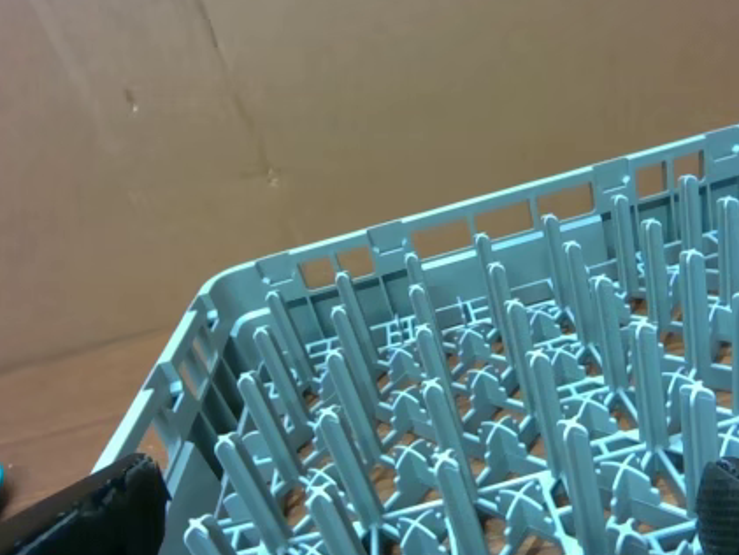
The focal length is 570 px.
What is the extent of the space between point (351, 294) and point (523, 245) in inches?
5.66

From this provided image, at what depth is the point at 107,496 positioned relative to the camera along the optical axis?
0.084 metres

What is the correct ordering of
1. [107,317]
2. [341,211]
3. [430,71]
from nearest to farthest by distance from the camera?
[430,71] < [341,211] < [107,317]

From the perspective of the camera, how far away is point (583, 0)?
1.653ft

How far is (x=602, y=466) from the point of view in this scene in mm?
286

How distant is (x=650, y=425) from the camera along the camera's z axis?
0.919 feet

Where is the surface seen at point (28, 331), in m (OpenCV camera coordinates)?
(-0.390, 0.062, 0.699)

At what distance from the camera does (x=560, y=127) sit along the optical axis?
55.3 centimetres

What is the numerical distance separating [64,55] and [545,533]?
0.574 meters

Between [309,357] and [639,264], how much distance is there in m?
0.279

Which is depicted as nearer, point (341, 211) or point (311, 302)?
point (311, 302)

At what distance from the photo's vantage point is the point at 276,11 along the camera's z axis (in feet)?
1.733

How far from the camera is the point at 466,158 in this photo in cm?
57.5

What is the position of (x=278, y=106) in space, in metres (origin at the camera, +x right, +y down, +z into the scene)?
(-0.087, -0.167, 0.566)

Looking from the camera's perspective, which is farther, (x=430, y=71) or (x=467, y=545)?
(x=430, y=71)

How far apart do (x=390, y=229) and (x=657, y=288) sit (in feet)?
0.676

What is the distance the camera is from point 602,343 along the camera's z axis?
32.6 centimetres

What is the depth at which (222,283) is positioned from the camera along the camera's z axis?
0.467 m

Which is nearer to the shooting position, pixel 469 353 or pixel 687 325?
pixel 687 325

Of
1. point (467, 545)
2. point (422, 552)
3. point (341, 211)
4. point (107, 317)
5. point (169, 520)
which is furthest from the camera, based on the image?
point (107, 317)

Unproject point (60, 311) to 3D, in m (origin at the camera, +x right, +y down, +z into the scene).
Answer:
(-0.348, 0.039, 0.685)

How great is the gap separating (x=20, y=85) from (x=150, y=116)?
0.394ft

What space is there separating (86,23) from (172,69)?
8.1 centimetres
